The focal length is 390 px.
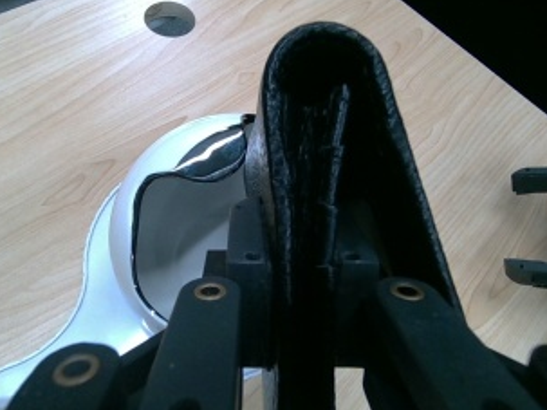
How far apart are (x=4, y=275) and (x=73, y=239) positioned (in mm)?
48

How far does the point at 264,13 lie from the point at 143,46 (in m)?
0.135

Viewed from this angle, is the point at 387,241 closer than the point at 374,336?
No

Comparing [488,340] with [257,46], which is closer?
[488,340]

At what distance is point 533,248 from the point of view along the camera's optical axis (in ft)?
1.165

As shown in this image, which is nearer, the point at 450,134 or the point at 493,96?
the point at 450,134

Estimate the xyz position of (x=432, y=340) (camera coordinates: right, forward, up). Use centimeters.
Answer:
(2.4, 6.1, -2.1)

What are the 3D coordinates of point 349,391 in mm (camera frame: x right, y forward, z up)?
(50, 266, -125)

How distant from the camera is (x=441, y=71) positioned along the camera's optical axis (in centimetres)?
43.3

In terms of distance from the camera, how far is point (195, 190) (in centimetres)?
20.0

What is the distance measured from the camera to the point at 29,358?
0.226 meters

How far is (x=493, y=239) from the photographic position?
1.146 feet

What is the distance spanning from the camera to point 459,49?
45.7cm

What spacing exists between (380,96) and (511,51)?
120.8 centimetres

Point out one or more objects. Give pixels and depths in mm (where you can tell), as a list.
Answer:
- white holder (125, 253): 171 mm
- wallet (333, 127)

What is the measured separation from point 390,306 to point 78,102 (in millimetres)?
323

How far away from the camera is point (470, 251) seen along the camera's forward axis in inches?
13.30

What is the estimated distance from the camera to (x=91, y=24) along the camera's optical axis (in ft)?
1.160
